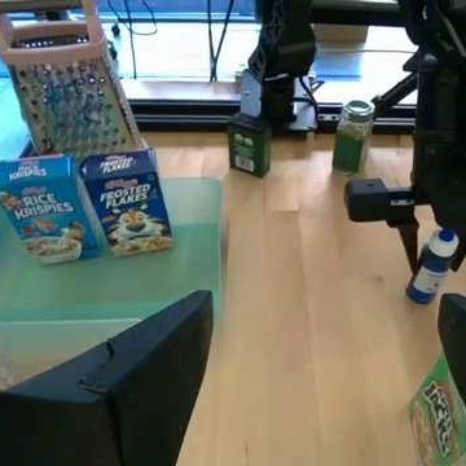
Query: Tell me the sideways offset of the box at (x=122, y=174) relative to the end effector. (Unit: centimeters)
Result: The sideways correction needed to align the end effector with the box at (x=122, y=174) is 17.9 centimeters left.
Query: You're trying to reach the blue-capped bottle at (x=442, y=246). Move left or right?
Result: The lateral correction needed for the blue-capped bottle at (x=442, y=246) is to the right.
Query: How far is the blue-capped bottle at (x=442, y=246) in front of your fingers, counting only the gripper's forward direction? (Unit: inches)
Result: Looking down the gripper's axis, the fingertips are behind the blue-capped bottle at (x=442, y=246) by 11.7 inches.
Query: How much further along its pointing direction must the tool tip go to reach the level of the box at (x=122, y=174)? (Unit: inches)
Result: The remaining forward travel before the fingers are even with the box at (x=122, y=174) is 12.9 inches.
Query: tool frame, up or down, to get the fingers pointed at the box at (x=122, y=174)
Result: For pointing at the box at (x=122, y=174), the required vertical shift in the end effector's frame is down.
